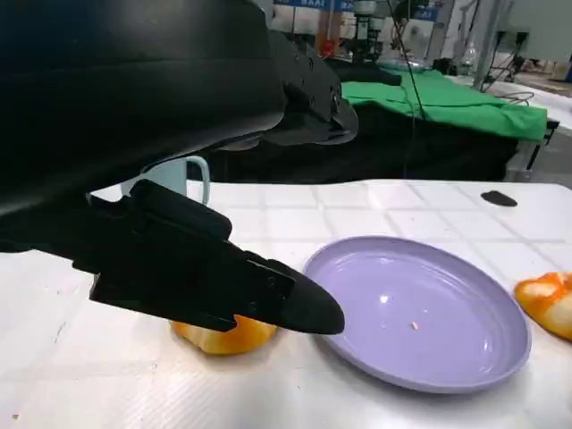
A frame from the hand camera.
which farther the spot at pixel (x=451, y=408) vs the green-covered table at pixel (x=447, y=102) - The green-covered table at pixel (x=447, y=102).
